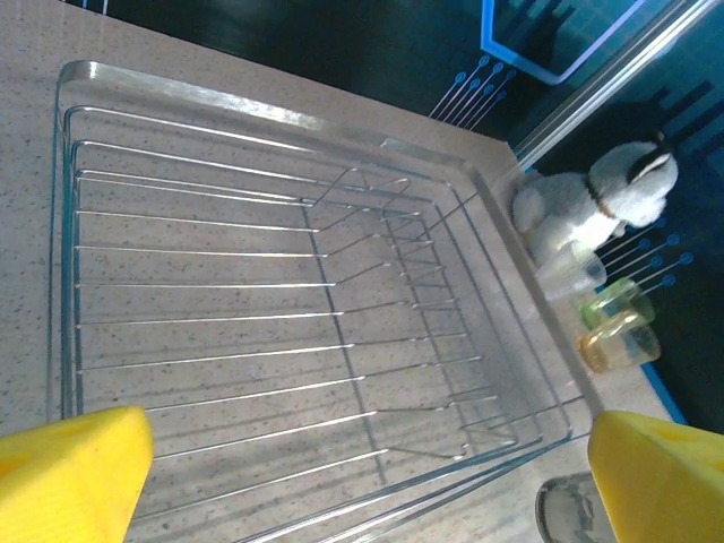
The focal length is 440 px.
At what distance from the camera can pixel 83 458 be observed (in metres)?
0.073

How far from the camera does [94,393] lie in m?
0.284

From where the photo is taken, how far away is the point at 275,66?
1.953ft

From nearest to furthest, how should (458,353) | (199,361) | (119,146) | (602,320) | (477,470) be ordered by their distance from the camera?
(199,361)
(119,146)
(477,470)
(458,353)
(602,320)

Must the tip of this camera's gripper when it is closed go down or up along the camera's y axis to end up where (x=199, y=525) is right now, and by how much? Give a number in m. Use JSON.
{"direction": "down", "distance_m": 0.127}

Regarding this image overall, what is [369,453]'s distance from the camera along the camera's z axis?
36.7cm

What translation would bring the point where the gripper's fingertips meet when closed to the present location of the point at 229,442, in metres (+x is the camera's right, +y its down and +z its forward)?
(-0.095, 0.088, 0.217)

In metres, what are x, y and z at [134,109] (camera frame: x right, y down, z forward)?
(-0.223, -0.158, 0.427)

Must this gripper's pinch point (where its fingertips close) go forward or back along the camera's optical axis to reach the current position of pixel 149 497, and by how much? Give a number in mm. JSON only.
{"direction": "forward", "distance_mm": 180}

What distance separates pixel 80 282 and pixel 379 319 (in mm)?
264

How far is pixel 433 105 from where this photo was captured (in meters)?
0.756

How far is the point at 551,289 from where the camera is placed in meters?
0.638

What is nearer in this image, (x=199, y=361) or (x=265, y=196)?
(x=199, y=361)

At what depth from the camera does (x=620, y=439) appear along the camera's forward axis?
0.082 metres

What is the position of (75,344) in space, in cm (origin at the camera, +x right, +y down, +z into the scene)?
(-19.0, 4.9, 28.9)

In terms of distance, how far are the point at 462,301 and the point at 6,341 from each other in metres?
0.441

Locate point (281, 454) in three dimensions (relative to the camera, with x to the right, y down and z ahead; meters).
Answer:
(-0.060, 0.137, 0.327)

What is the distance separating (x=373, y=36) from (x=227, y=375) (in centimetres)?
49.8

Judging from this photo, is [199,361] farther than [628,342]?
No

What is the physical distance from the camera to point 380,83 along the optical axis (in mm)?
676

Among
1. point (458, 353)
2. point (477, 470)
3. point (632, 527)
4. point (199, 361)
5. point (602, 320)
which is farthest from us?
point (602, 320)

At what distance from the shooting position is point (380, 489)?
352 millimetres

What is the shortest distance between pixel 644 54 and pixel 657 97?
0.077 metres

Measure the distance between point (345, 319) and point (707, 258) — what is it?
0.629 metres

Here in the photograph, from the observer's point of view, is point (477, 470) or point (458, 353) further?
point (458, 353)

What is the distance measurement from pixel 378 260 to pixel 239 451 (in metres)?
0.258

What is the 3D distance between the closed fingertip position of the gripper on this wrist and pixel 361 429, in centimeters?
29.9
